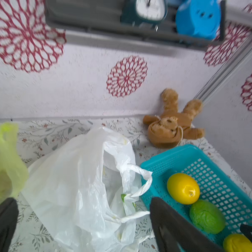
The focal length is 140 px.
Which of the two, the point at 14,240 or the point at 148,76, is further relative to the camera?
the point at 148,76

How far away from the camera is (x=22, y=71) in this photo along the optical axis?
1.175 ft

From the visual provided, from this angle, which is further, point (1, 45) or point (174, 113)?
point (174, 113)

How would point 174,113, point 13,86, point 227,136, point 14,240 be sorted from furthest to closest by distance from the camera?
point 227,136
point 174,113
point 13,86
point 14,240

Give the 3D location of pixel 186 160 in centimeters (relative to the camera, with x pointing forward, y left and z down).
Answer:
(56.6, -19.7, 11.2)

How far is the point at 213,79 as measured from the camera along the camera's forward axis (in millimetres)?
779

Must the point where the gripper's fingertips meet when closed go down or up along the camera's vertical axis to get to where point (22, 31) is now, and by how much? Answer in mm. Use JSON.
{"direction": "up", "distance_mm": 275}

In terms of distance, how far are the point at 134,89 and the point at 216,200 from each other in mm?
440

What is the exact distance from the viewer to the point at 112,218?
272 millimetres

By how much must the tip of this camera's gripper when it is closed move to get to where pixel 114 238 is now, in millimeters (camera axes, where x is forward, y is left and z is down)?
(222, 1, 181)

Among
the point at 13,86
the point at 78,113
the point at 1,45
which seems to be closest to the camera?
the point at 1,45

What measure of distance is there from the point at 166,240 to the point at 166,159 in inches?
15.82

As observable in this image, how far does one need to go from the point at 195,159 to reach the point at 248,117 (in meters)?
0.34

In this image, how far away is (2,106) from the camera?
394 millimetres

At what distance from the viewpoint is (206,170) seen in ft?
1.77

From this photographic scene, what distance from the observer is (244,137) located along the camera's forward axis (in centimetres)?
74.8

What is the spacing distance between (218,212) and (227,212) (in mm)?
79

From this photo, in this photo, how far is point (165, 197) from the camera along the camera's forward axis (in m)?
0.49

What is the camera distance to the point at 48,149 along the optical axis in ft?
1.34

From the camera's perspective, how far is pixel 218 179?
1.718ft

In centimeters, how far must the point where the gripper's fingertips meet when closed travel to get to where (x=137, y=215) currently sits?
26.4

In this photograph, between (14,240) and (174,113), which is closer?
(14,240)

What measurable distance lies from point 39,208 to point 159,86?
61.8cm

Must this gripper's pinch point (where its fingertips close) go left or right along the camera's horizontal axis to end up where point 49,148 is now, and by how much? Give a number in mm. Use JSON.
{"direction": "left", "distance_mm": 221}

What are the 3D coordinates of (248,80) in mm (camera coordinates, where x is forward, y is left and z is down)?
(733, -475, -175)

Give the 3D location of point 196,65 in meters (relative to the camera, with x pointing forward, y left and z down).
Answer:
(0.677, -0.276, -0.233)

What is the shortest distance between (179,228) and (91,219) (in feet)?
0.73
